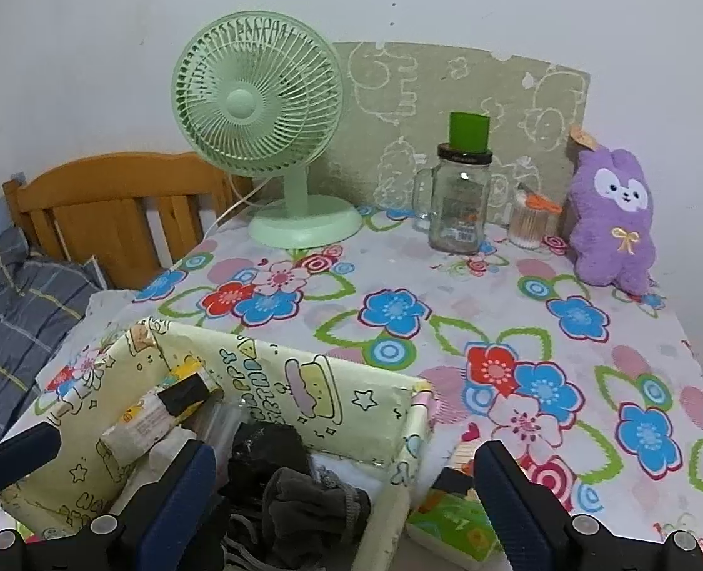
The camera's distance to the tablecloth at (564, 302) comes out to 415 mm.
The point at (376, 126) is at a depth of 588 mm.
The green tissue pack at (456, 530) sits 182 mm from the camera.
